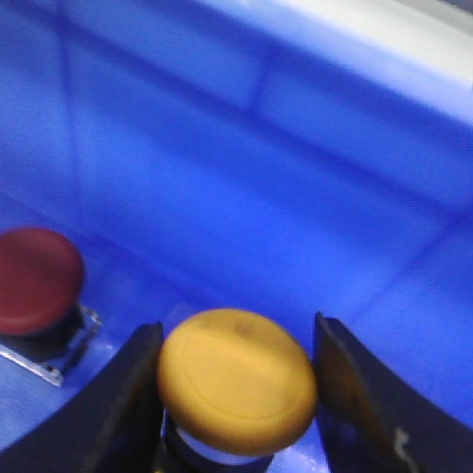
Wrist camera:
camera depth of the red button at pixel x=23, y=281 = 6.2 inches
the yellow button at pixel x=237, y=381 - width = 1.3 inches
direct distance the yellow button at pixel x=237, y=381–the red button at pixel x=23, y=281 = 3.6 inches
